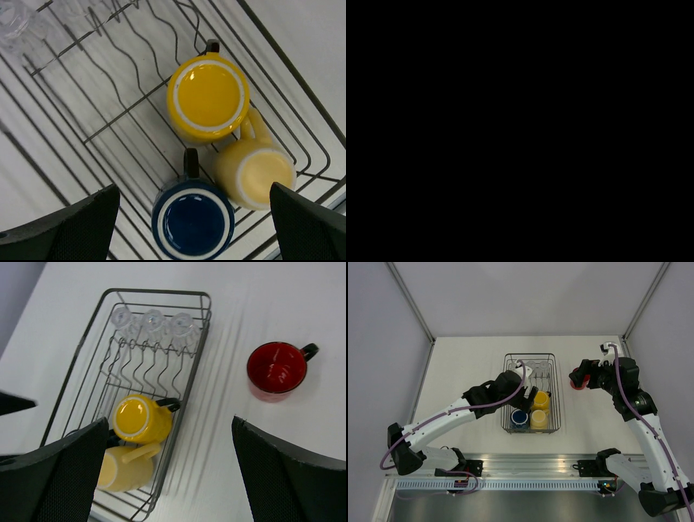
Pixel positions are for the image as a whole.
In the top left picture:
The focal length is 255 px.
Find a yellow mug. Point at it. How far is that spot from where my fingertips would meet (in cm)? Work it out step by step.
Where the fingertips would meet: at (192, 189), depth ~ 14.9 cm
Yellow mug: at (208, 97), depth ~ 24.8 cm
Forward = object depth - fingertip depth = 24.8 - 14.9 = 9.9 cm
Right of the fingertips ~ 1.4 cm
Down from the fingertips ~ -7.6 cm
Total distance = sqrt(forward**2 + right**2 + down**2) = sqrt(9.9**2 + 1.4**2 + (-7.6)**2) = 12.6 cm
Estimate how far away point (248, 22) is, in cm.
35.9
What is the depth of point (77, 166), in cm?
34.3
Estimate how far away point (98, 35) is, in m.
0.343
